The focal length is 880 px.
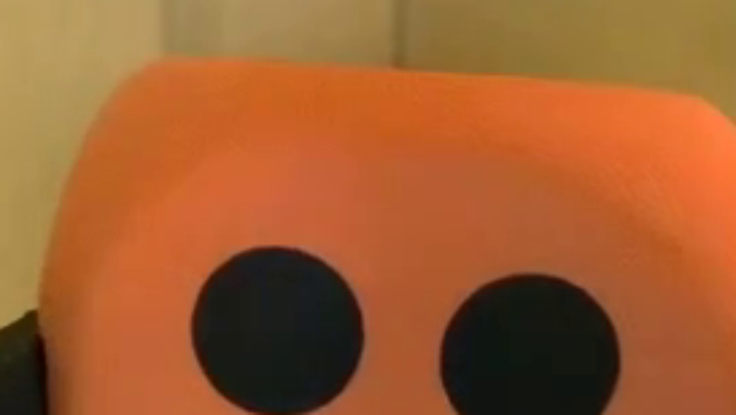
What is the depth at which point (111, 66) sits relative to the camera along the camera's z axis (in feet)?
0.55

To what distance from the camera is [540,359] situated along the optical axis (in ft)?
0.28

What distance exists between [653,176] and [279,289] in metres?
0.04

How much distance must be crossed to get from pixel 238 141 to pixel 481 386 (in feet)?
0.11

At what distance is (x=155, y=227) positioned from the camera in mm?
86

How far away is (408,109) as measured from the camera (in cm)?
8.8

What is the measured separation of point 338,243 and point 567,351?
0.081 ft

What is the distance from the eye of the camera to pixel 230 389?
87mm

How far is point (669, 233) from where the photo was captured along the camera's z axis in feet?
0.28

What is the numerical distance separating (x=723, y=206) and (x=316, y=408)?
4.5 centimetres

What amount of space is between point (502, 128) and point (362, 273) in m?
0.02

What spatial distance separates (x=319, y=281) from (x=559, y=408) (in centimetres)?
2.7

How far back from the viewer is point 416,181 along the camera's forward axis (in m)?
0.09

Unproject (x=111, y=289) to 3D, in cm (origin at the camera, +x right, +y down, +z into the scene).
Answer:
(-2.5, 0.8, 8.6)

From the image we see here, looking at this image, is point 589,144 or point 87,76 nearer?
point 589,144

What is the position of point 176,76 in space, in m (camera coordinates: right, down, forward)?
(-0.021, -0.014, 0.094)

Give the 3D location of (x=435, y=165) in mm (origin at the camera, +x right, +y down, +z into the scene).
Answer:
(6, -4, 86)

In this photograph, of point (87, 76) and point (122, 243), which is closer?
point (122, 243)

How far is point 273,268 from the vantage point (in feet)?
0.28

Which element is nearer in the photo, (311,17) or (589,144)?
(589,144)

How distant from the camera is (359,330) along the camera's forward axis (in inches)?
3.40
